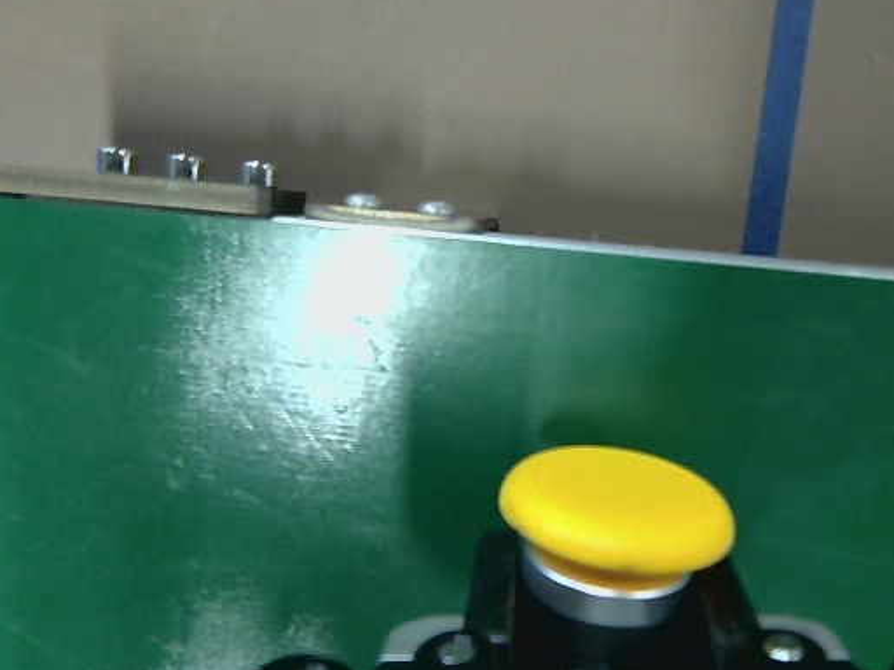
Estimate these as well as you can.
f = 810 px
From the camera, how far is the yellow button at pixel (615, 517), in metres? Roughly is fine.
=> From where the picture was taken, the yellow button at pixel (615, 517) is about 0.13 metres away.
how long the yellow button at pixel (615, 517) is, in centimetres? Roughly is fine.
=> Lengthwise, the yellow button at pixel (615, 517) comes in at around 4 centimetres.
